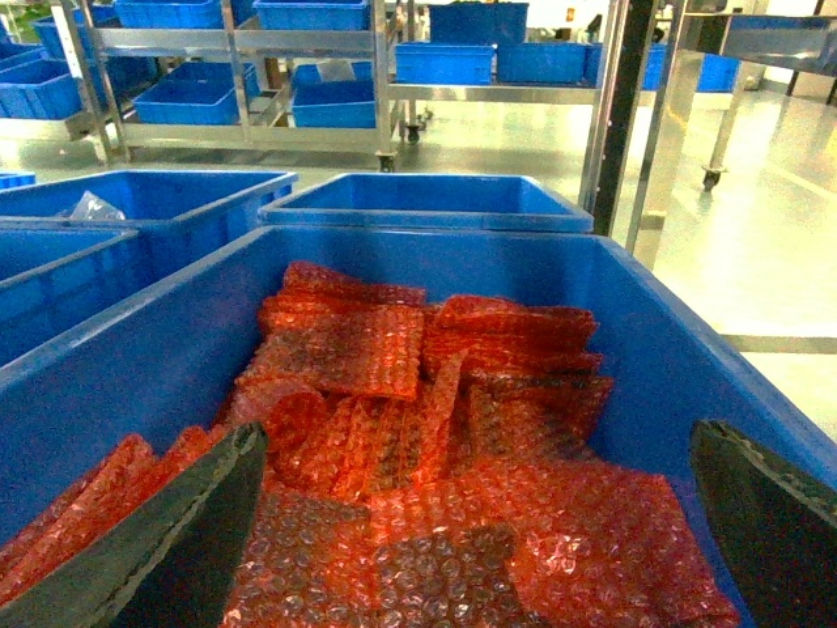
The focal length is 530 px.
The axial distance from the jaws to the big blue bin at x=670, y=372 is 18 centimetres.
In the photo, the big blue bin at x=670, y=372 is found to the right of the gripper.
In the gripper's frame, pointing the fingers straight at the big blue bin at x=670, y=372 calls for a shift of 13 centimetres right and 11 centimetres down.
